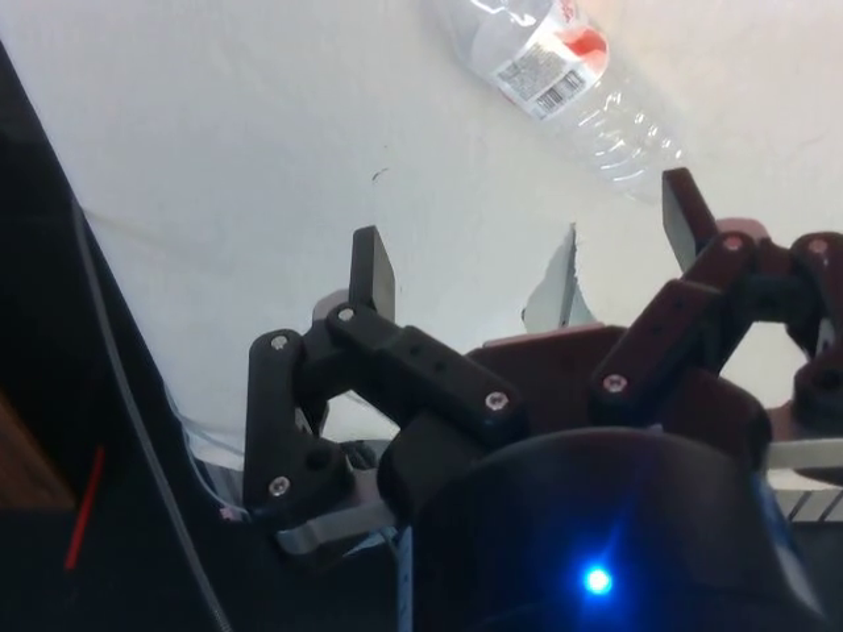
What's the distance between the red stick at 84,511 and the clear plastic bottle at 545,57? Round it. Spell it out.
ninety centimetres
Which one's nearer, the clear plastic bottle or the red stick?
the clear plastic bottle
